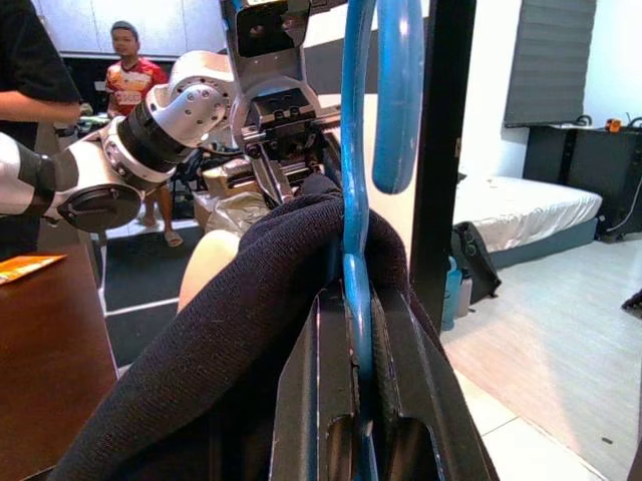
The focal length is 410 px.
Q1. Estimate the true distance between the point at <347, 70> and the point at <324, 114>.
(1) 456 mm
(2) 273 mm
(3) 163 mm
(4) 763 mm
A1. (3) 163 mm

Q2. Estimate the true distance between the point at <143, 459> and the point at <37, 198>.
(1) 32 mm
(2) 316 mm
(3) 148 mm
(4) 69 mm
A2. (2) 316 mm

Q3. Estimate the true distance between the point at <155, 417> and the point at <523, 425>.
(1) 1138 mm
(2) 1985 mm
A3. (1) 1138 mm

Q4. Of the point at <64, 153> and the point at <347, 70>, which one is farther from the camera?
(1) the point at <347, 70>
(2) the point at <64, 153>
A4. (2) the point at <64, 153>

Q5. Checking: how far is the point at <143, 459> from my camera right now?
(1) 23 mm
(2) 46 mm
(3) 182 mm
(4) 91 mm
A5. (4) 91 mm

